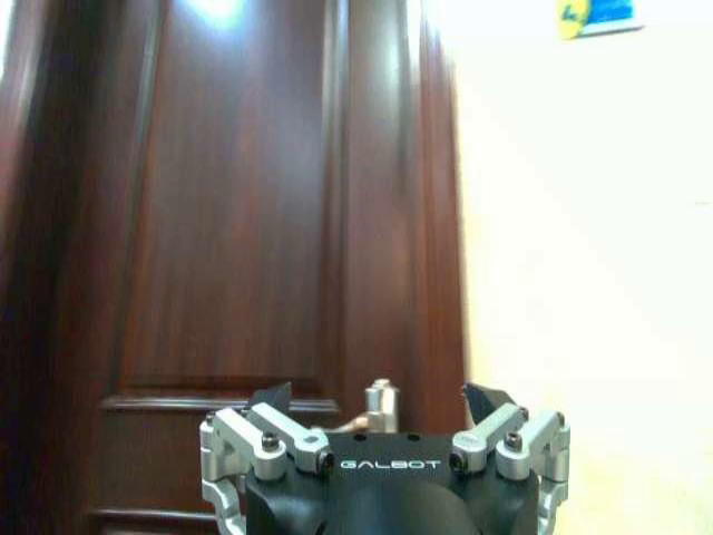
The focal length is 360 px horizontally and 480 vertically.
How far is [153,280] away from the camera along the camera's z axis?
0.695 m

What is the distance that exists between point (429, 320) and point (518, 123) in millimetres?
253

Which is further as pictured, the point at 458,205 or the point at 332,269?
the point at 332,269

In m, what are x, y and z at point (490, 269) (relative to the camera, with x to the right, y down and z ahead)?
(0.175, -0.003, 0.489)

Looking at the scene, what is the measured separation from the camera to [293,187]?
26.79 inches

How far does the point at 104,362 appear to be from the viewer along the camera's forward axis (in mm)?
679

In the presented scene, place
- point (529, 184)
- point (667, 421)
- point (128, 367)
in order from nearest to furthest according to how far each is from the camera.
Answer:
point (667, 421), point (529, 184), point (128, 367)

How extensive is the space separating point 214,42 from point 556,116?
2.241 feet

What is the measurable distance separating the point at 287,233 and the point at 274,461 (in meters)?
0.558

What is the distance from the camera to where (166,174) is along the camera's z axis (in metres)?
0.736

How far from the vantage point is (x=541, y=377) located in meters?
0.450

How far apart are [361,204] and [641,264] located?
409 mm

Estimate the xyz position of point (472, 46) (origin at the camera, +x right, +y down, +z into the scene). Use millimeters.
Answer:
(173, -260, 559)

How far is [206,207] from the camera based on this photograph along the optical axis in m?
0.706

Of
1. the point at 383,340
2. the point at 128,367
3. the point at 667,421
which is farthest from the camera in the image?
the point at 128,367

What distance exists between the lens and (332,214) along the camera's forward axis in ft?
2.151

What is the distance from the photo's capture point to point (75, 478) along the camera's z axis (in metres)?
0.642

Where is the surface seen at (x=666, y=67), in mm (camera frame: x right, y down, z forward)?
(417, -208, 495)

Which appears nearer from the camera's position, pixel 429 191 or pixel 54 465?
pixel 429 191

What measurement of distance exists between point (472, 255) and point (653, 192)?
23.3 centimetres

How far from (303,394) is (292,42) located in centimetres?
52.5

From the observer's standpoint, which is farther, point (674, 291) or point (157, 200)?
point (157, 200)

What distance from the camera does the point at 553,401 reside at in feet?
1.448
